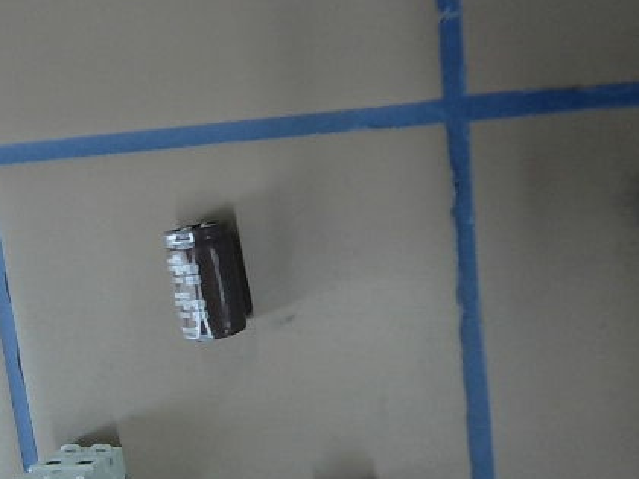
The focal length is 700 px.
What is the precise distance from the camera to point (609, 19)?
0.285 m

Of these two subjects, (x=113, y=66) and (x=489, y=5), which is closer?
(x=489, y=5)

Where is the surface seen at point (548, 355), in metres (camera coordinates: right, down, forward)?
(0.100, 0.050, 0.309)

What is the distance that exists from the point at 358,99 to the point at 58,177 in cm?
15.0

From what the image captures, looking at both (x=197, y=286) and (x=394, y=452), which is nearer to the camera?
(x=197, y=286)

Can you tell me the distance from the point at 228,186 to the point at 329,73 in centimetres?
6.8

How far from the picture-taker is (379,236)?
1.033ft

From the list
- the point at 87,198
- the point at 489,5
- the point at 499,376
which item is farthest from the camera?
the point at 87,198

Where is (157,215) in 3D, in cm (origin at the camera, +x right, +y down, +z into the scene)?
(-7.7, -1.2, 33.3)

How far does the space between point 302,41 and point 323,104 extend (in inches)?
1.12

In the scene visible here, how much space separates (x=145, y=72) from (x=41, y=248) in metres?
0.103

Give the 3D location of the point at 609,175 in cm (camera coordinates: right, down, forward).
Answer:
(11.9, -2.6, 29.4)

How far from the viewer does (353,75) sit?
1.005 feet

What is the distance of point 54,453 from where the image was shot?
35.7 centimetres

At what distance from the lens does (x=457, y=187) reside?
0.306 m

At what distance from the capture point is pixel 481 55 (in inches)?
11.64

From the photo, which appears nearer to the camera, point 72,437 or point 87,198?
point 87,198

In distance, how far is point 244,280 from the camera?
1.074ft

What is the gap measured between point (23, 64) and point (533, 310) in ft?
0.859

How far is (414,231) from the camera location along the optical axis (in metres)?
0.312

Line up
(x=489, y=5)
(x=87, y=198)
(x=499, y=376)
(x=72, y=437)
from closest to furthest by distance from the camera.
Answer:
1. (x=489, y=5)
2. (x=499, y=376)
3. (x=87, y=198)
4. (x=72, y=437)

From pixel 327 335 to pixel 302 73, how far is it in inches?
4.69

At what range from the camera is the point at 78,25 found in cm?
32.6
